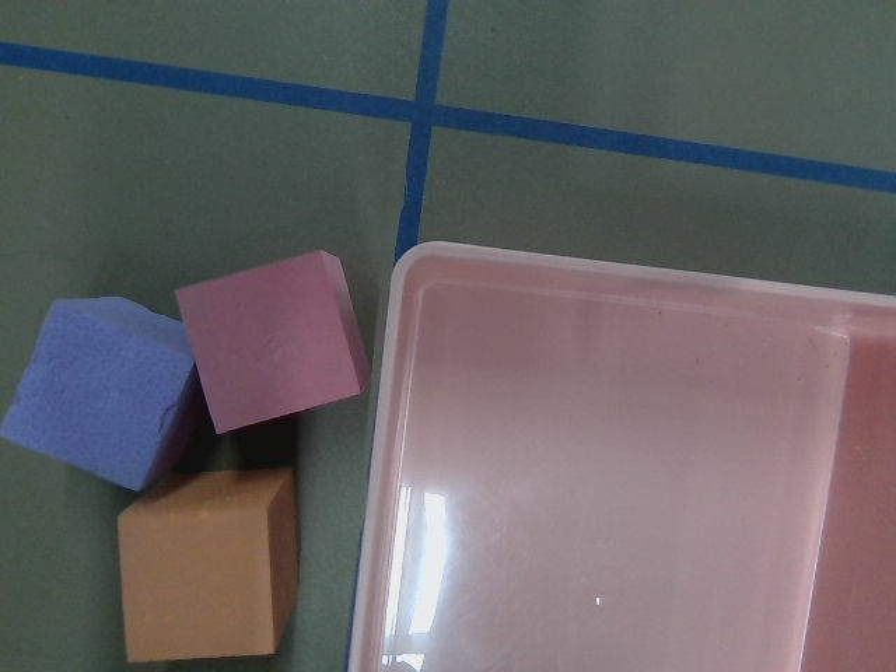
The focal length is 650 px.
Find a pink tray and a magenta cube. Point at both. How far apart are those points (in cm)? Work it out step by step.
Pink tray: at (633, 475), depth ~ 32.3 cm
Magenta cube: at (272, 329), depth ~ 24.7 cm
Gap across the image ~ 17.5 cm
Depth gap = 32.3 - 24.7 = 7.6 cm
Straight-line distance = sqrt(gap across the image**2 + depth gap**2) = sqrt(17.5**2 + 7.6**2) = 19.1 cm
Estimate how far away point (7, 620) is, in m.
0.311
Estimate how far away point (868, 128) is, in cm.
31.8
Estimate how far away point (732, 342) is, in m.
0.321
